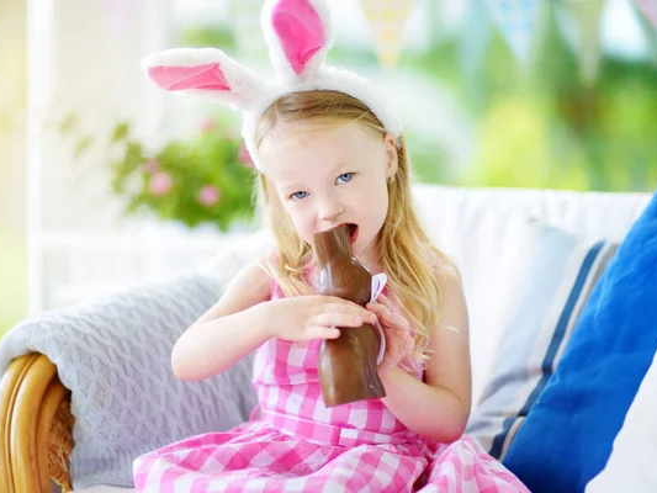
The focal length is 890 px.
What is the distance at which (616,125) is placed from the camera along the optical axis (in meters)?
3.67

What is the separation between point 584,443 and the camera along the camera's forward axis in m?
1.29

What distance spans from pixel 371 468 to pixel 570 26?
285 cm

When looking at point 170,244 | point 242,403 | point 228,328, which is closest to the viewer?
point 228,328

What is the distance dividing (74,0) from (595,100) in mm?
2203

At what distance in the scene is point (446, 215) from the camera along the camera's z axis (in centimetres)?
204

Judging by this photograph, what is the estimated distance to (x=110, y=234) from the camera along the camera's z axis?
3.71 metres

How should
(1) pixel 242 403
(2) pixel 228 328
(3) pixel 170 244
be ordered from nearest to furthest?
1. (2) pixel 228 328
2. (1) pixel 242 403
3. (3) pixel 170 244

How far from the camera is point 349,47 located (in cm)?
378

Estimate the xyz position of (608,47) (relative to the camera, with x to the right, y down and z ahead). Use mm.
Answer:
(1143, -813, 3637)

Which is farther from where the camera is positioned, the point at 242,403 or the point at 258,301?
the point at 242,403

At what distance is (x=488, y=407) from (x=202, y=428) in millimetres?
531

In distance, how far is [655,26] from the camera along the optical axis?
3576 millimetres

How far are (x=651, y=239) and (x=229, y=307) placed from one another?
0.69 metres

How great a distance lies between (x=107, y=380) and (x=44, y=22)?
2535mm

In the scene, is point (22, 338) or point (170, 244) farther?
point (170, 244)

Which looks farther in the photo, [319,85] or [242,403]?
[242,403]

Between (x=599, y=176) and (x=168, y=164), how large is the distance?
1.76m

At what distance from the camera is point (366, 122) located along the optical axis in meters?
1.36

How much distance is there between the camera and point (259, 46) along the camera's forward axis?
12.5 feet

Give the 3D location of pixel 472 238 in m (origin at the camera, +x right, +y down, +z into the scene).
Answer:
(0.32, -0.02, 1.97)

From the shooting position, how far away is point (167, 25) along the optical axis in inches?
152

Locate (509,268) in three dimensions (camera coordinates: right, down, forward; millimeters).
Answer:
(372, 44, 1828)
